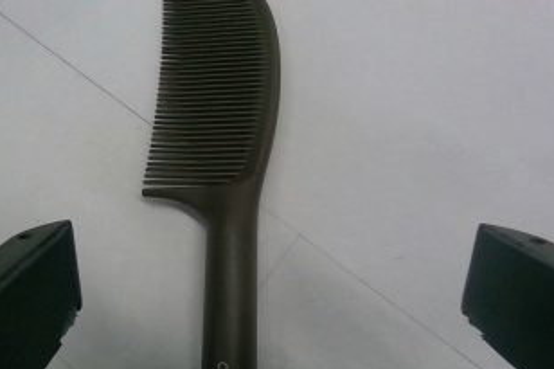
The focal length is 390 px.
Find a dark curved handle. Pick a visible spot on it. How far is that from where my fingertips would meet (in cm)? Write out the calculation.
Where the fingertips would meet: pixel (264, 238), depth ≈ 11.2 cm
Dark curved handle: pixel (229, 339), depth ≈ 13.3 cm
Ahead = object depth − fingertip depth = 13.3 − 11.2 = 2.1 cm
Right of the fingertips ≈ -1.0 cm
Down from the fingertips ≈ 3.6 cm
Straight-line distance = √(ahead² + right² + down²) = √(2.1² + (-1.0)² + 3.6²) = 4.3 cm
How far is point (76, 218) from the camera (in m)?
0.158
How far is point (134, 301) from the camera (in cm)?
15.0
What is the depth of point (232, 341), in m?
0.133
